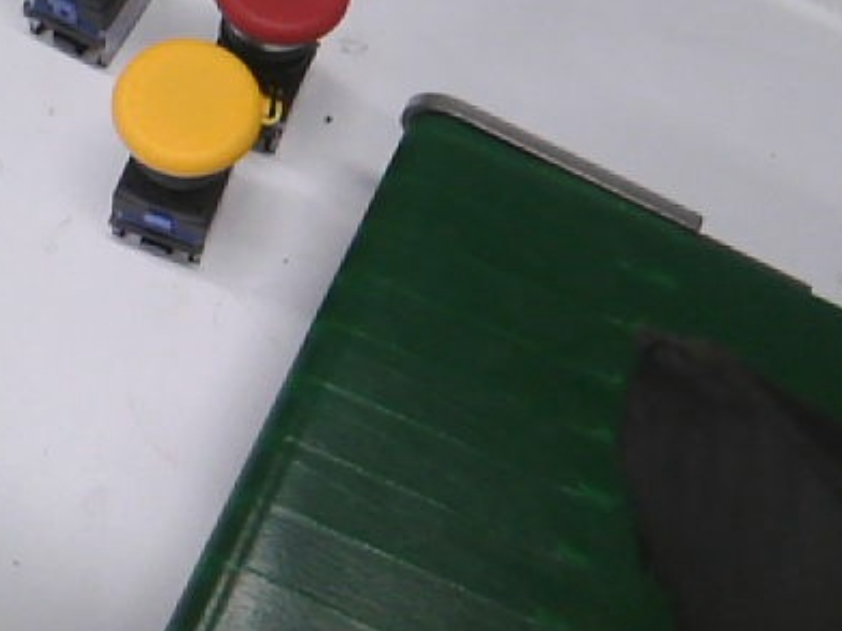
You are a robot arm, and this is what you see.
**Grasp planning: width of the yellow button at (188,102)?**
3.7 cm wide.

